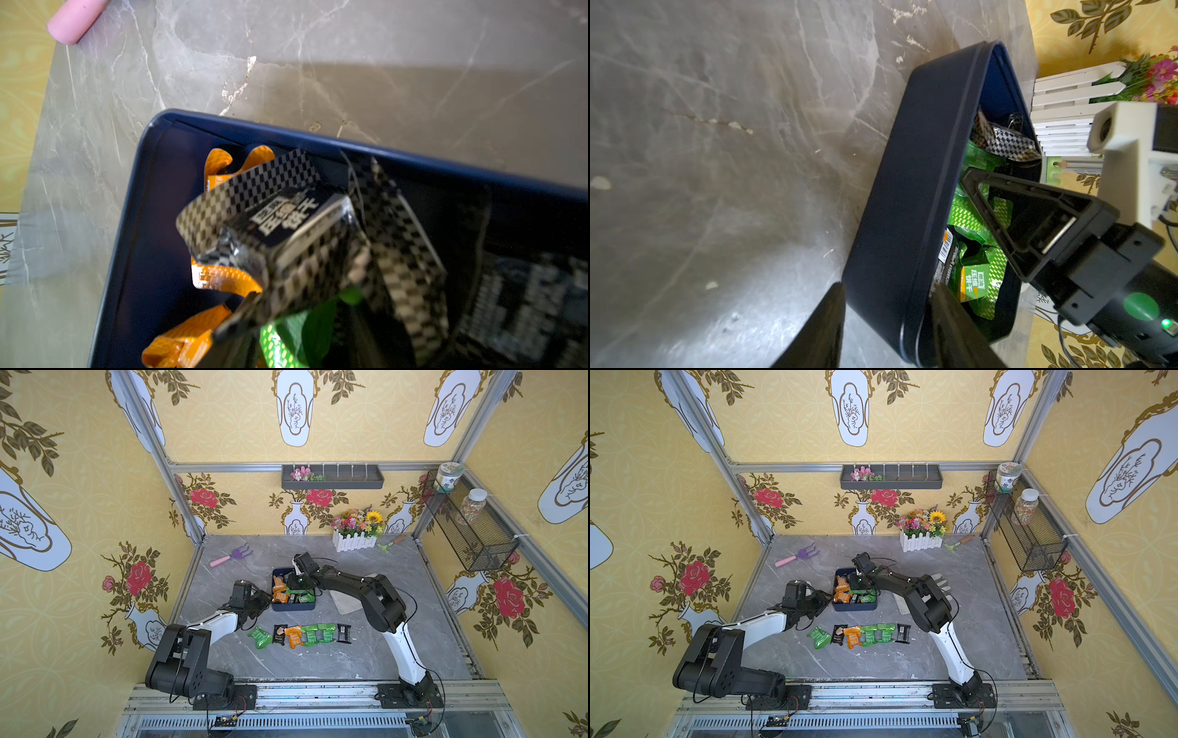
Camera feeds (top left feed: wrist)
In the left-right direction, the black chequered packet at (270, 229) is displaced from the claw by 0.010 meters left.
From the viewpoint of this photo, the black chequered packet at (270, 229) is 0.069 meters away.
In the camera picture, the jaws need to travel toward the black chequered packet at (270, 229) by going up.
